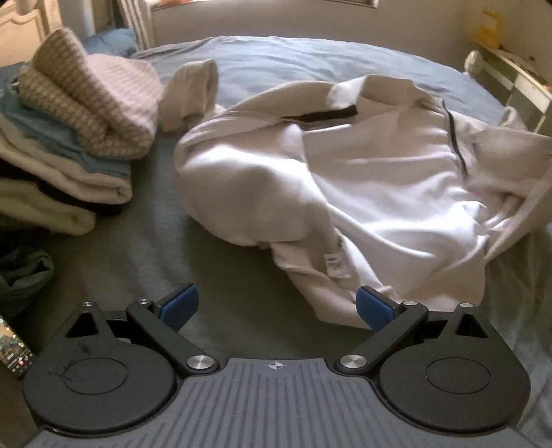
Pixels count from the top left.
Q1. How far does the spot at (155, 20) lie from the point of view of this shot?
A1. 116.7 centimetres

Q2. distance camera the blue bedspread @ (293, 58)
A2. 60.4 centimetres

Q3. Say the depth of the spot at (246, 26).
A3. 125.5 centimetres

